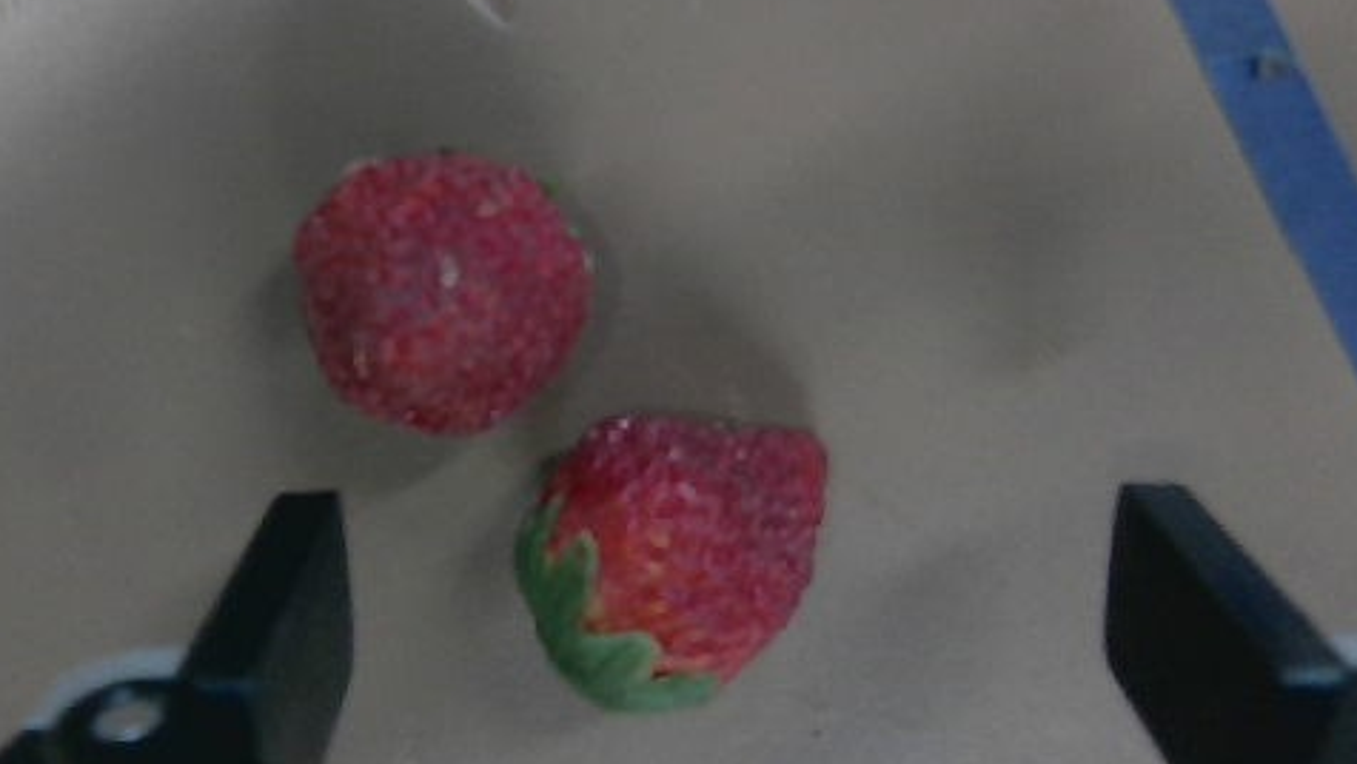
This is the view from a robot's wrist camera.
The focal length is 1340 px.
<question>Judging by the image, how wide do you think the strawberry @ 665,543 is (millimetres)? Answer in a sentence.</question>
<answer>A gripper closing on the strawberry @ 665,543 needs an opening of about 32 mm.</answer>
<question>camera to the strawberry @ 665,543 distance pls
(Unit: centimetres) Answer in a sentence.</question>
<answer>Looking through the camera, the strawberry @ 665,543 is about 13.8 cm away.</answer>
